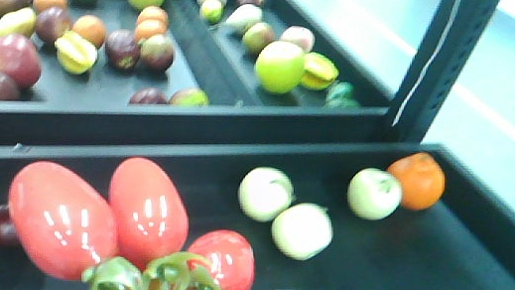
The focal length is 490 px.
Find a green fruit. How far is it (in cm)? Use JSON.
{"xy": [279, 67], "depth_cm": 106.7}
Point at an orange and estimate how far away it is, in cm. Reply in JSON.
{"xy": [420, 176], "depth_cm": 83.5}
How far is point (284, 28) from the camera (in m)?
1.446
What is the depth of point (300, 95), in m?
1.139
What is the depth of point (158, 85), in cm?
106.9
